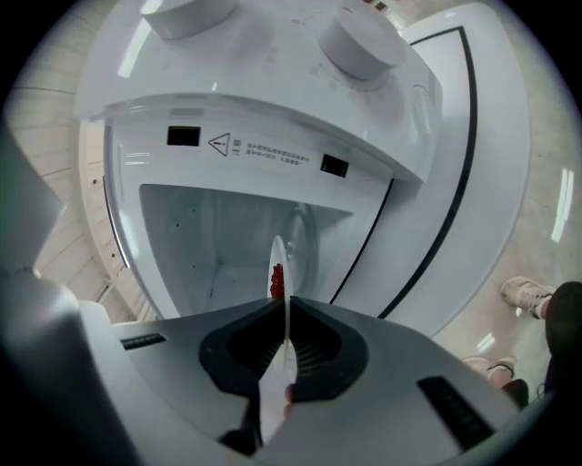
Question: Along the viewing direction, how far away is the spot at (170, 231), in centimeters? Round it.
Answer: roughly 17 cm

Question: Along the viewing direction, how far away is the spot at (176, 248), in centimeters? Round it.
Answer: roughly 19 cm

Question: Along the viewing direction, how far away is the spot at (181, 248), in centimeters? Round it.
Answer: roughly 20 cm

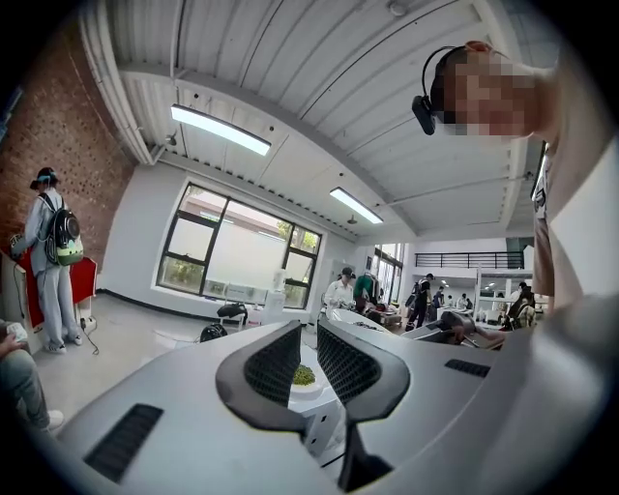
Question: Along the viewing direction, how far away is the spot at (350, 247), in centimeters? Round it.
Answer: roughly 451 cm

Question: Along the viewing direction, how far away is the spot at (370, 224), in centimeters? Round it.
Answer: roughly 359 cm

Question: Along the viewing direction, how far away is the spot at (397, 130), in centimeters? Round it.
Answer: roughly 113 cm

